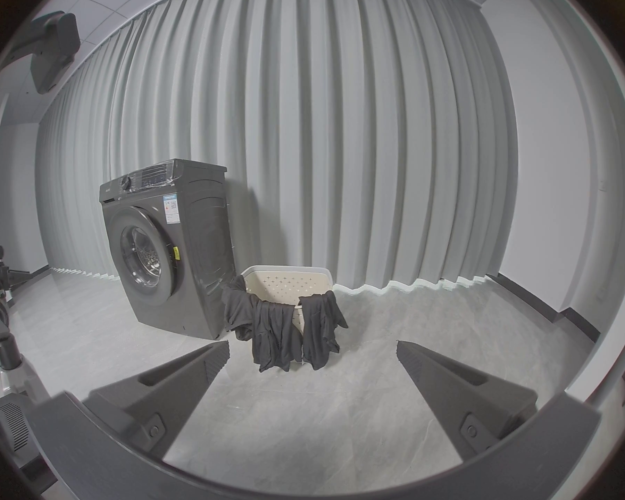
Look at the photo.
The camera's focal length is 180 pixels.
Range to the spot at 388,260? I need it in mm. Its depth is about 1183 mm.
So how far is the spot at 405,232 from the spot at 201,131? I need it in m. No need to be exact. ~1.52 m
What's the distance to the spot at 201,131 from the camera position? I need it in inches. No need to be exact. It's about 36 in away.
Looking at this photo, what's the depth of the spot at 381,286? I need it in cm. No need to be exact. I'd estimate 123 cm.
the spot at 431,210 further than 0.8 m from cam Yes.
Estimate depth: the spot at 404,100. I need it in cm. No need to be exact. 90 cm from the camera.
